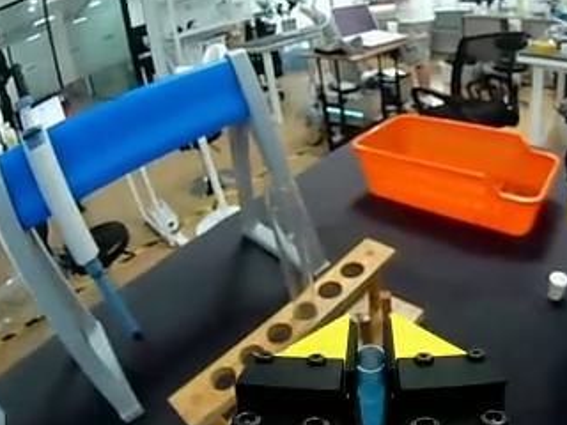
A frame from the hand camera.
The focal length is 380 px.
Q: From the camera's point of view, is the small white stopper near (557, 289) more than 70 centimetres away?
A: No.
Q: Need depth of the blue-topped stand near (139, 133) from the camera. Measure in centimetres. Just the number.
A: 33.2
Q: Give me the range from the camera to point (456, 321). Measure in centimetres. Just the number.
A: 35.0
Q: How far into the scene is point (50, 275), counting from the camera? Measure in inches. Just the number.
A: 11.8
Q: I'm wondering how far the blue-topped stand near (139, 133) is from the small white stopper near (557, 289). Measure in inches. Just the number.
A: 17.8
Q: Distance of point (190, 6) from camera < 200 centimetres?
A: No.
